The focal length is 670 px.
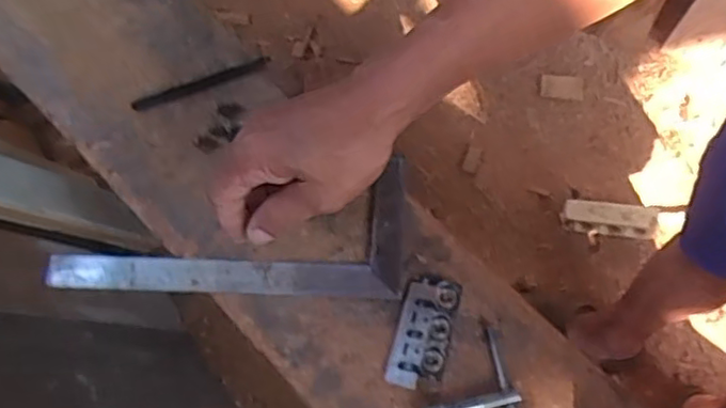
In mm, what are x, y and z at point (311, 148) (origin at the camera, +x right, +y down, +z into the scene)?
(-31, -33, 405)

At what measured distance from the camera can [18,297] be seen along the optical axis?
2.724ft

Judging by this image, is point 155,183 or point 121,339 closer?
point 155,183

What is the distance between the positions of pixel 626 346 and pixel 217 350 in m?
0.639

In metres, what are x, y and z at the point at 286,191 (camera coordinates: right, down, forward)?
(-0.048, -0.008, 0.427)

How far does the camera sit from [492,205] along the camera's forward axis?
1258mm

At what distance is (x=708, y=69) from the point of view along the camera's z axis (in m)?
1.282

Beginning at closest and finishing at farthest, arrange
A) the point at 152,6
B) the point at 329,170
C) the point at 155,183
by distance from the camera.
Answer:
the point at 329,170
the point at 155,183
the point at 152,6

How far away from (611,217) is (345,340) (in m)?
0.765

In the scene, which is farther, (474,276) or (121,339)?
(121,339)

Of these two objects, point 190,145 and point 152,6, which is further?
point 152,6

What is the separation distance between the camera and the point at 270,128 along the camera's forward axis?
41.8 centimetres

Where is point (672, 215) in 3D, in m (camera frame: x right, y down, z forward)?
(0.536, 0.019, 1.167)

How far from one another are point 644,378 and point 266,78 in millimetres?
854

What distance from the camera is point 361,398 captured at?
52.3 cm

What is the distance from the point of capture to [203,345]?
3.427 ft

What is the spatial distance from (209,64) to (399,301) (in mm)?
300

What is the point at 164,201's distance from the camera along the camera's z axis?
0.602m

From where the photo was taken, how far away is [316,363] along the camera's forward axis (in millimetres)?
534

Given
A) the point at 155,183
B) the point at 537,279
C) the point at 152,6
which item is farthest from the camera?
the point at 537,279

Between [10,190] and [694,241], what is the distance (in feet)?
2.796

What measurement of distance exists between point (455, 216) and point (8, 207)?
73.7 cm

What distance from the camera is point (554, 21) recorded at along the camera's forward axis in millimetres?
412
